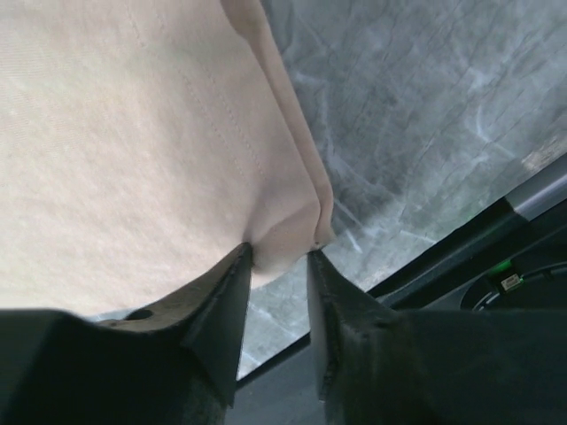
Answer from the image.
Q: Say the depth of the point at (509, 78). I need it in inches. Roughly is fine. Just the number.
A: 4
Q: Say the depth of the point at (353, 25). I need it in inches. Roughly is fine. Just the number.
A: 4
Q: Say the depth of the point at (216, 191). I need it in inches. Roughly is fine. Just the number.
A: 5
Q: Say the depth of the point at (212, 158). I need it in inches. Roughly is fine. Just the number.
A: 5
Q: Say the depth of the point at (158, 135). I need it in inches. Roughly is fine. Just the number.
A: 5
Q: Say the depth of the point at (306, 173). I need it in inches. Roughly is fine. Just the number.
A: 5
